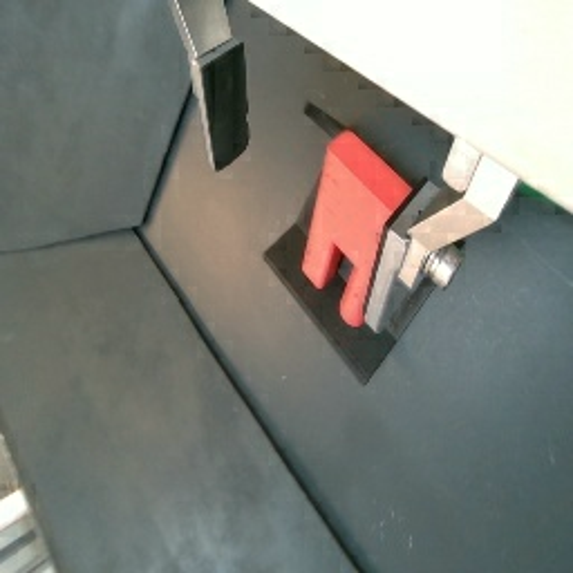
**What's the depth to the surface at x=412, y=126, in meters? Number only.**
0.271

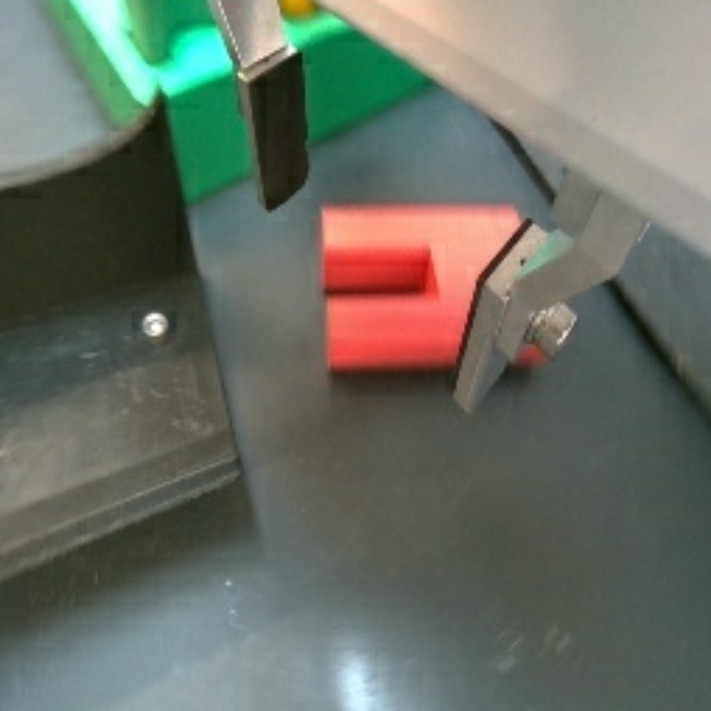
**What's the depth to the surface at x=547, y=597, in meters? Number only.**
0.163

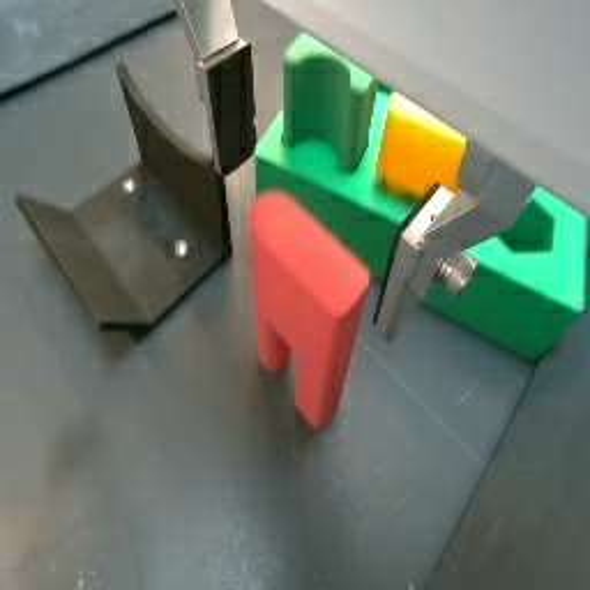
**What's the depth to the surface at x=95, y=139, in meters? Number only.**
0.351

